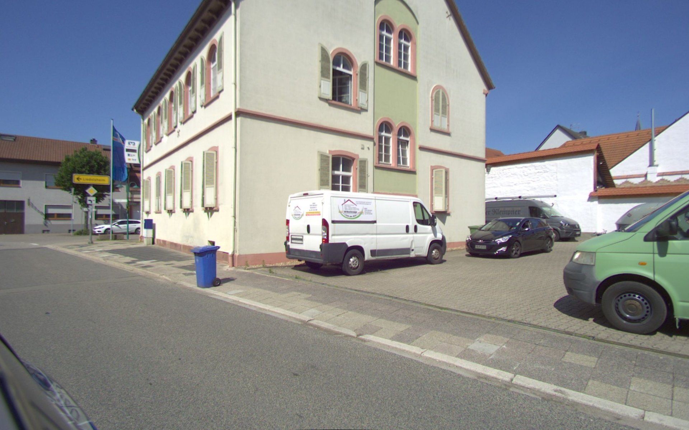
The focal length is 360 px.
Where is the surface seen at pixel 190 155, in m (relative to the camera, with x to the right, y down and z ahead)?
(-5.96, -2.29, 14.35)

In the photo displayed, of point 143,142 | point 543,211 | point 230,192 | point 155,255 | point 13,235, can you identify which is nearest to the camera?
point 230,192

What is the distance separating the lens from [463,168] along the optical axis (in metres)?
17.6

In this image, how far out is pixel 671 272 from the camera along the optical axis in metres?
4.31

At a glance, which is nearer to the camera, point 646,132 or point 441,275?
point 441,275

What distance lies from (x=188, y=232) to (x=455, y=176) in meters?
12.2

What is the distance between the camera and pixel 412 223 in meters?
10.8

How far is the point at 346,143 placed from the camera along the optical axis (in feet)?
42.9

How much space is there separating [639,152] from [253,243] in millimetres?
36239

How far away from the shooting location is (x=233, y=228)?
34.7 ft

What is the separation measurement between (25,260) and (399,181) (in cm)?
1582

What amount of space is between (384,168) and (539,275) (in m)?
6.93

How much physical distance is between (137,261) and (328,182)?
7.65 meters

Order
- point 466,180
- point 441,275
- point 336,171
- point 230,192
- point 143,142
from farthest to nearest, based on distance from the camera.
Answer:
point 143,142 > point 466,180 > point 336,171 > point 230,192 > point 441,275

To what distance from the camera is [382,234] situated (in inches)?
393

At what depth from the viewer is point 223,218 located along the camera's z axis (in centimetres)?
1142

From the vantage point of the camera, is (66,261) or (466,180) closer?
(66,261)

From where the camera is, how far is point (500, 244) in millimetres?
12732

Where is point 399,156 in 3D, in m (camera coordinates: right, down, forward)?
(2.58, -2.40, 15.29)

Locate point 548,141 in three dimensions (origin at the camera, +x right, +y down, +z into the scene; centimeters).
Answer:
(2929, -989, 5014)

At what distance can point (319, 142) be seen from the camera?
1234 centimetres

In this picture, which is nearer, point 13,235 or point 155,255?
point 155,255

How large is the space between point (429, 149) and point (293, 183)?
714 cm
